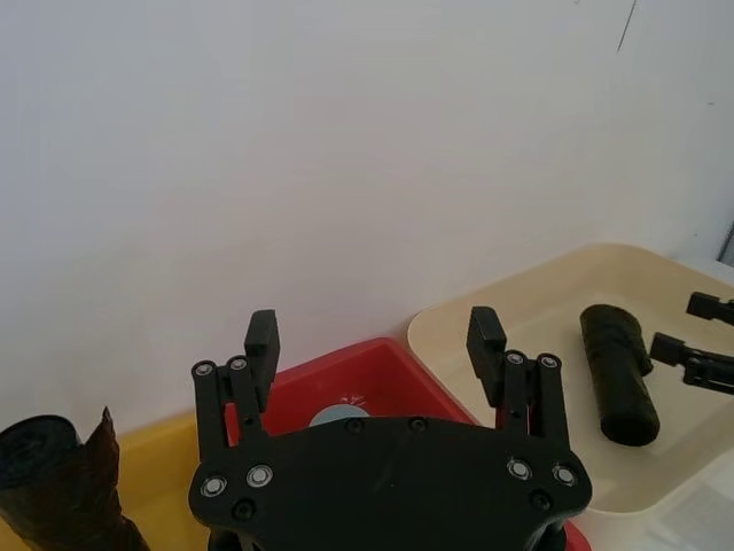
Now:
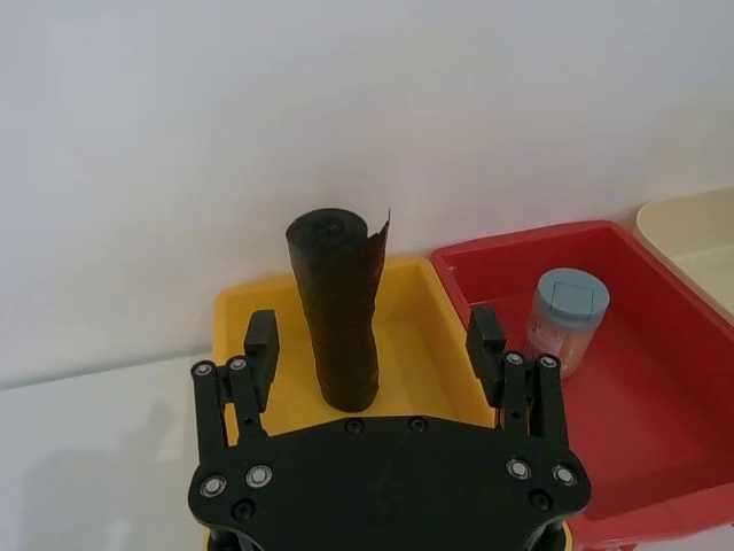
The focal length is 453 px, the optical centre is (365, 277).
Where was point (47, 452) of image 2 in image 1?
out of view
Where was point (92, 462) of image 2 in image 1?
out of view
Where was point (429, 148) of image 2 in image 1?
[176, 308]
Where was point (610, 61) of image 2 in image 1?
[343, 207]
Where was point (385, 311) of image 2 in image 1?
[168, 476]
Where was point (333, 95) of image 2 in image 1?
[41, 278]
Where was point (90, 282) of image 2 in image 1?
out of view
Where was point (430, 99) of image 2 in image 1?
[163, 264]
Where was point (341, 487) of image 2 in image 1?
on the gripper
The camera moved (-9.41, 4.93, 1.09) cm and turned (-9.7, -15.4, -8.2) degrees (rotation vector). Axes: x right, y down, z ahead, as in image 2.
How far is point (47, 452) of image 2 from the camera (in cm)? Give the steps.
In image 1: out of view, so can't triangulate
Estimated depth ≈ 34.6 cm
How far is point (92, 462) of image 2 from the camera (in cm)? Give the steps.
In image 1: out of view, so can't triangulate
Estimated depth ≈ 34.2 cm
